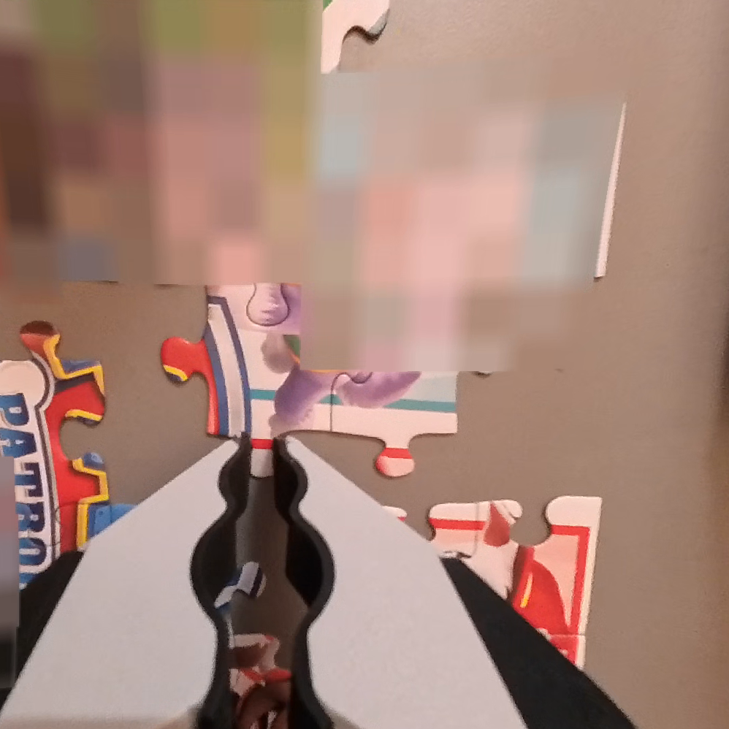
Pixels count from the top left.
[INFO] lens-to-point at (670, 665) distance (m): 0.171
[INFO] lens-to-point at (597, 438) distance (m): 0.168
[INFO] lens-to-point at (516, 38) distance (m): 0.164
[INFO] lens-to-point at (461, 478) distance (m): 0.162
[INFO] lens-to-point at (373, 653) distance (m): 0.072
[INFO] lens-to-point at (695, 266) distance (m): 0.171
